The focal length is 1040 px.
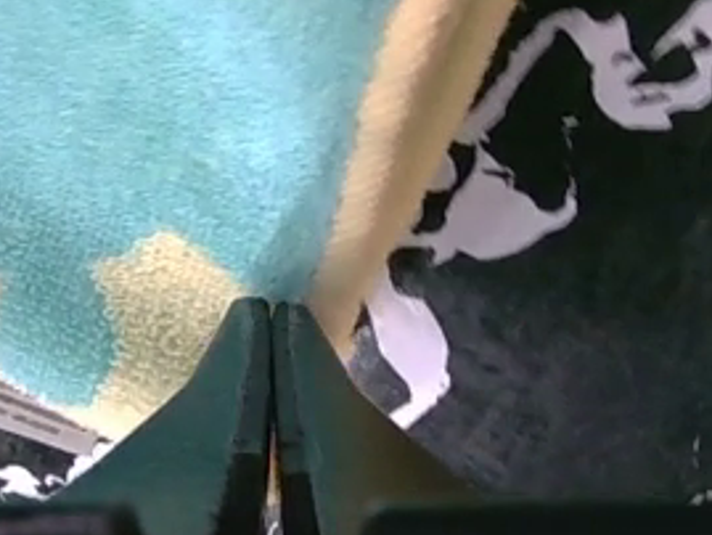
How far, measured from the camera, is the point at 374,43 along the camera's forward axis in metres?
0.12

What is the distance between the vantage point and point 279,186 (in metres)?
0.14

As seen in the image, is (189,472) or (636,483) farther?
(636,483)

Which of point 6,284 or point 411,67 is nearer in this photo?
point 411,67

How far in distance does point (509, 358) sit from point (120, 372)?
0.195 feet

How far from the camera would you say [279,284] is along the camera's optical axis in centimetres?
14.5

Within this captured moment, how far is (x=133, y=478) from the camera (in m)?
0.09

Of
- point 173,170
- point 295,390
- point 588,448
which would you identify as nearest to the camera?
point 295,390

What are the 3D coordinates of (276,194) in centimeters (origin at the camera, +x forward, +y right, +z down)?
(13.9, -1.1, -1.0)

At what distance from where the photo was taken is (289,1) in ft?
0.41

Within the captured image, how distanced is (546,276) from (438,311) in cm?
1.9

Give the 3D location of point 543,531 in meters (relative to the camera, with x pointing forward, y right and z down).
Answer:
(0.035, 0.006, 0.009)

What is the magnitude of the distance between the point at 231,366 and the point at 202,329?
0.04 m

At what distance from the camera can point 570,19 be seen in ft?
0.43

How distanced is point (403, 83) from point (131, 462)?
0.191ft

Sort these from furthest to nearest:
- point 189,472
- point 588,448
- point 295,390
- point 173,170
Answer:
point 588,448 → point 173,170 → point 295,390 → point 189,472

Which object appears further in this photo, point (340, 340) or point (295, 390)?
point (340, 340)

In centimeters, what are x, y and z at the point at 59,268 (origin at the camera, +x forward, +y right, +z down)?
(15.6, -4.5, 0.0)

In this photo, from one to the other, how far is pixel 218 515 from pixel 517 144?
8.0 centimetres

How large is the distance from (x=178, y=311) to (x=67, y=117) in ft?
0.11

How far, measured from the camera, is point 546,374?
16.1 centimetres

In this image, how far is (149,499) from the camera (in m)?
0.08

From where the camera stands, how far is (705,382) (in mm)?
152
